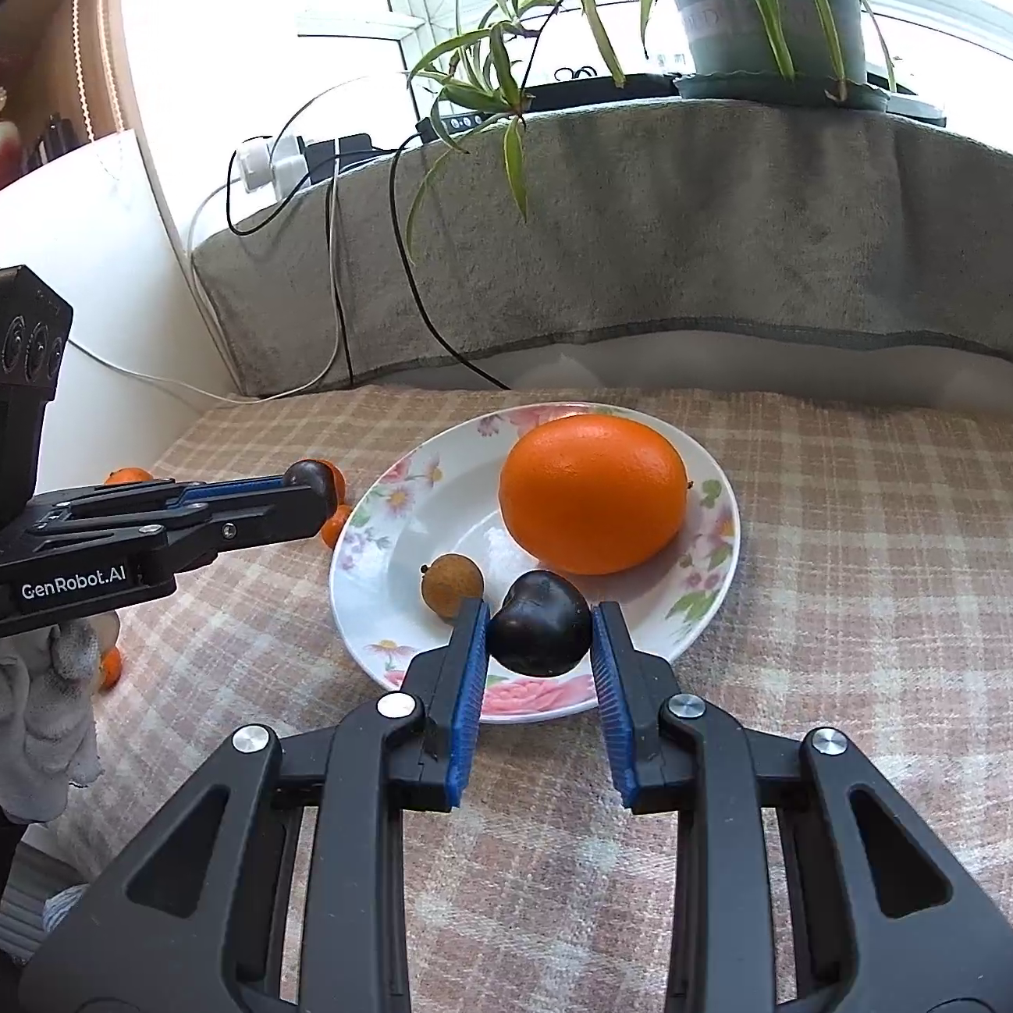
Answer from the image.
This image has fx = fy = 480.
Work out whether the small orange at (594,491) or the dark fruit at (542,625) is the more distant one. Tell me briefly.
The small orange lies farther out.

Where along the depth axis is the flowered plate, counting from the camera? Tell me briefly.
Its depth is about 249 mm.

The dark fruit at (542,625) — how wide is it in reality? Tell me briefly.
Just about 24 mm.

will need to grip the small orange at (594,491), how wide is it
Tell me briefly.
I'd say 75 mm.

